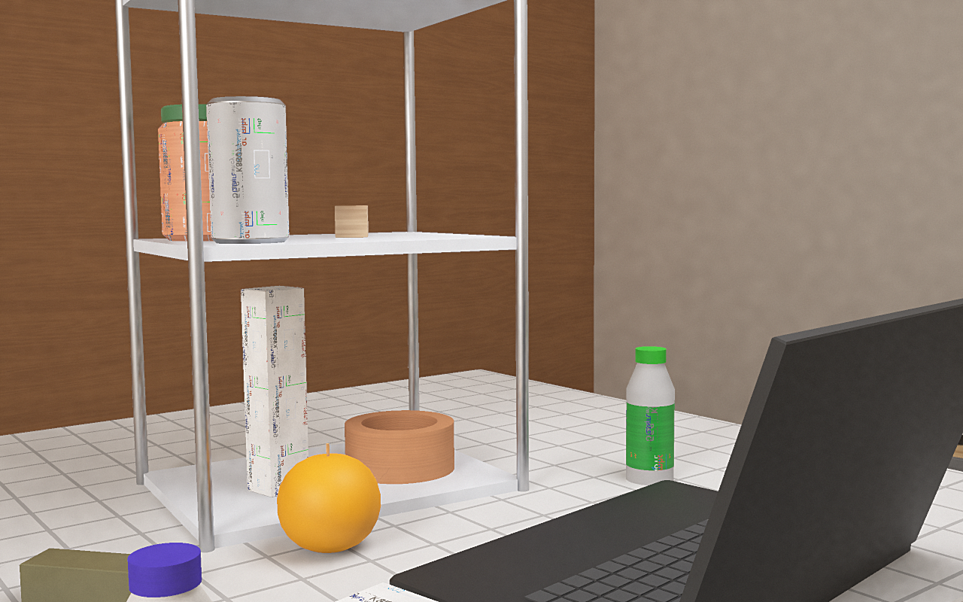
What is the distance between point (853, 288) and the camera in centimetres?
410.0

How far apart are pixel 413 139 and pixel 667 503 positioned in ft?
1.614

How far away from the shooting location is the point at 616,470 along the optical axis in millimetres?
1021

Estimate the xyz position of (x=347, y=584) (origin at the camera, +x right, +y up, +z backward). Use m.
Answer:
(-0.098, -0.207, -0.724)

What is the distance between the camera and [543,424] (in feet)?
4.042

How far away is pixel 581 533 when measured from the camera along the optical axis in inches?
31.29

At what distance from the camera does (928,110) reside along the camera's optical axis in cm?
383.3

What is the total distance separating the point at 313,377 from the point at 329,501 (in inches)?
125.20

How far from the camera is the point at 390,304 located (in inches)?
162.79

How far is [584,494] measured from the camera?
93.8 cm

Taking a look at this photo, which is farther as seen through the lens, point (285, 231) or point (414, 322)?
point (414, 322)

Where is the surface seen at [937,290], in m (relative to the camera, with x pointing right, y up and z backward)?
(1.775, 0.043, -3.861)

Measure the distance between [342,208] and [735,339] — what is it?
380.0cm

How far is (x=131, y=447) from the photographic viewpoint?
1136 mm

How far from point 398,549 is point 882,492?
0.367 metres

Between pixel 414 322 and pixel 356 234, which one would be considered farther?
pixel 414 322

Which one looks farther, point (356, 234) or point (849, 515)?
point (356, 234)

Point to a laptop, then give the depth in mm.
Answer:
[785,493], 546 mm
